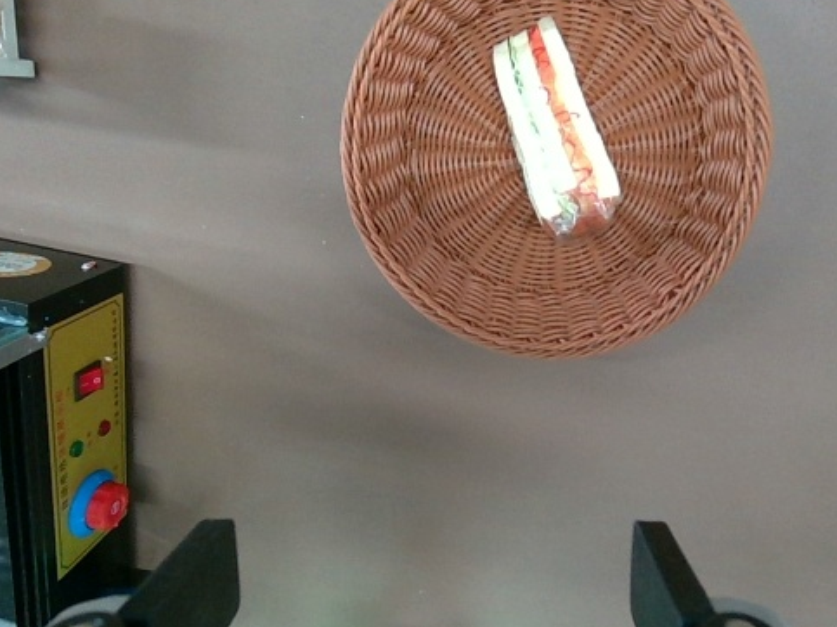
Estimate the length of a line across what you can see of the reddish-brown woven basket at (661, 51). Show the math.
True size ≈ 29.0 cm
Edge pixels: (342, 138), (770, 138)
Size in the image = 770 - 342 = 428 px
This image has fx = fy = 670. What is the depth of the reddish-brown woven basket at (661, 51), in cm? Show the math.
Distance = focal length · true size / size in the image = 670 · 29.0 / 428 = 45.4 cm
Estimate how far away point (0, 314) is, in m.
0.467
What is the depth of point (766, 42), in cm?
47.3
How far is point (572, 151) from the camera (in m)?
0.404
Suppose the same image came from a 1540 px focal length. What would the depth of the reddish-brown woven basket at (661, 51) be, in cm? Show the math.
Distance = focal length · true size / size in the image = 1540 · 29.0 / 428 = 104.3 cm
